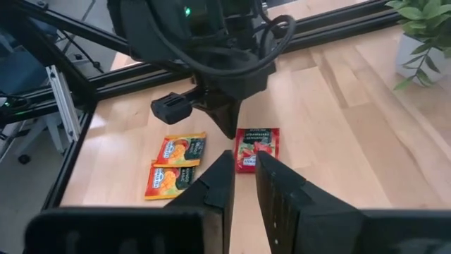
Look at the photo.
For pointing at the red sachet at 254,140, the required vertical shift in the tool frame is down.
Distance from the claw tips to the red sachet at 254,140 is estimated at 24.2 cm.
